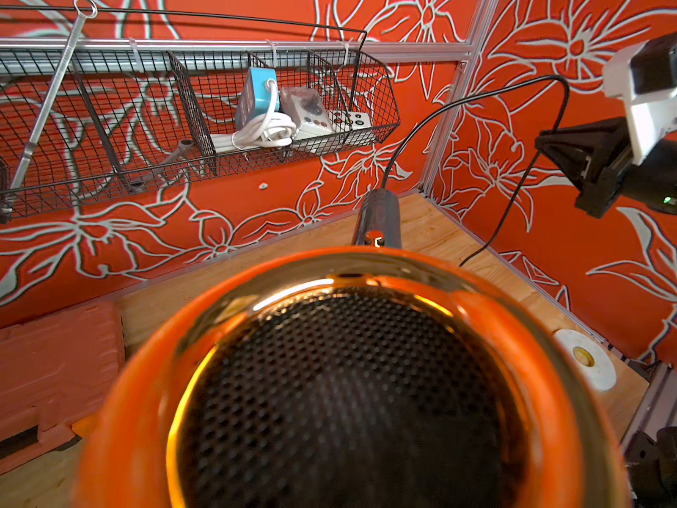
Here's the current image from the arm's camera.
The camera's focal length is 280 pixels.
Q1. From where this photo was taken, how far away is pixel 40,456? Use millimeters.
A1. About 406mm.

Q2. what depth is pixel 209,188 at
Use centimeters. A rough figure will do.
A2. Around 59cm.

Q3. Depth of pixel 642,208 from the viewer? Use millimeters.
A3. I'd estimate 552mm.

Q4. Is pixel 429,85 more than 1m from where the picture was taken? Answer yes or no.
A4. no

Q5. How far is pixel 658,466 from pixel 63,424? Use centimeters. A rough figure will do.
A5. Somewhere around 85cm.

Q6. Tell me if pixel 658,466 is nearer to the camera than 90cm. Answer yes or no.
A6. yes

